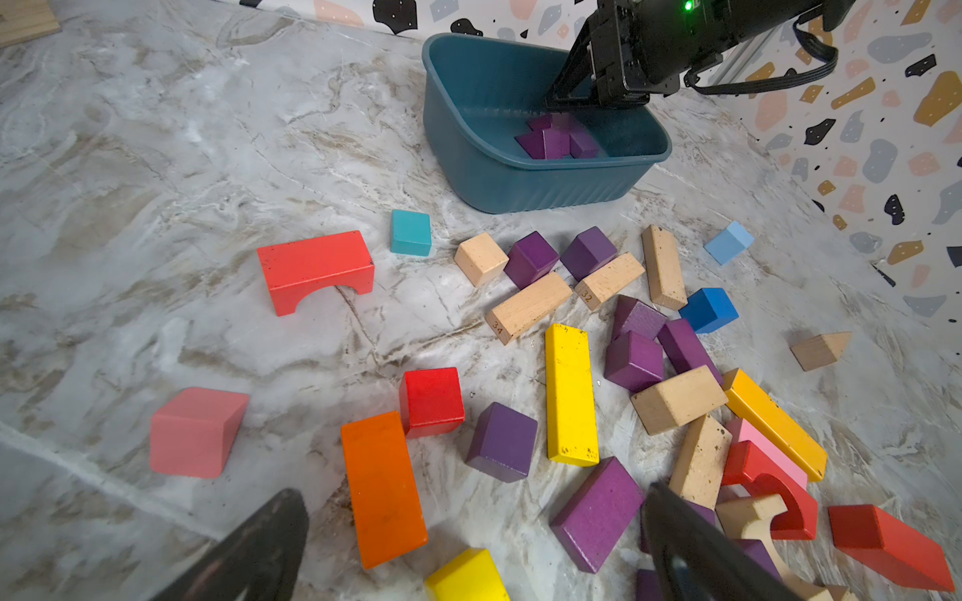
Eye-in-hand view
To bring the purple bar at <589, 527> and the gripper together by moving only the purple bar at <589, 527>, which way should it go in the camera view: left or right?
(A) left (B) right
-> A
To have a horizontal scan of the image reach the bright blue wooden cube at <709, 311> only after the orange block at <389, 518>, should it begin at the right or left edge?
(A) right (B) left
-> B
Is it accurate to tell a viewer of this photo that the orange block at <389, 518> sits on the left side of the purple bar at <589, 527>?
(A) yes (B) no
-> A
